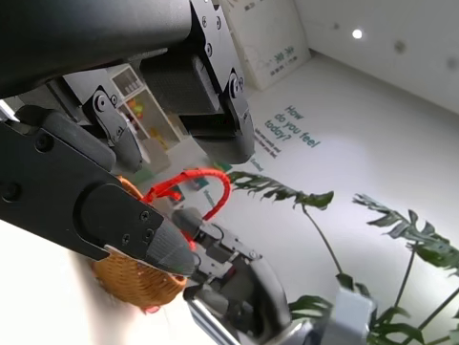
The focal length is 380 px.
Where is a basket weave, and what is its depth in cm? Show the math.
Location: (139, 285)
Edge pixels: (93, 267), (175, 297)
Size in pixels = √((175 − 93)² + (297 − 267)²) = 87 px
Physical size ≈ 11.3 cm
Depth = focal length × physical size / size in pixels = 380 × 11.3 / 87 = 49.4 cm
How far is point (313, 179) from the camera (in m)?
3.216
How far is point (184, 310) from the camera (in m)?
0.790
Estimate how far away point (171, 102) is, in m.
0.151
